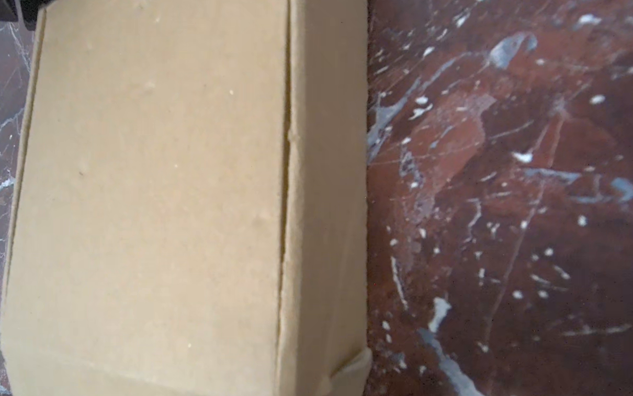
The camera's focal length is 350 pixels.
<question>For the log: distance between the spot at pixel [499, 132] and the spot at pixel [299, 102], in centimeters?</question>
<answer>6.4 centimeters</answer>
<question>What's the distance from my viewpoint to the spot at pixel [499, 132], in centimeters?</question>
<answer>11.7 centimeters</answer>
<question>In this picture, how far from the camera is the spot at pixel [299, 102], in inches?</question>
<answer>3.7 inches</answer>
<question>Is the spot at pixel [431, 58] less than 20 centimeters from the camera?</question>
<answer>yes</answer>
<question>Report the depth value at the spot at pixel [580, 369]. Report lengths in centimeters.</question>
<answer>9.7 centimeters</answer>
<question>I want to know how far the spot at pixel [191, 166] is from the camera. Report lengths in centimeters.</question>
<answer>10.4 centimeters</answer>
